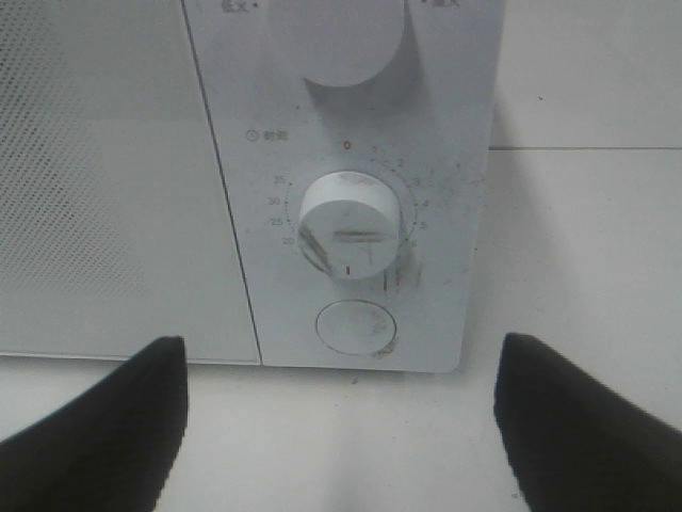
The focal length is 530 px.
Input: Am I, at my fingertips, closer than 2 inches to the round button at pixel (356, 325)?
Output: nope
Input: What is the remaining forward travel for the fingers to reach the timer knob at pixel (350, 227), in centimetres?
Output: ~6.8 centimetres
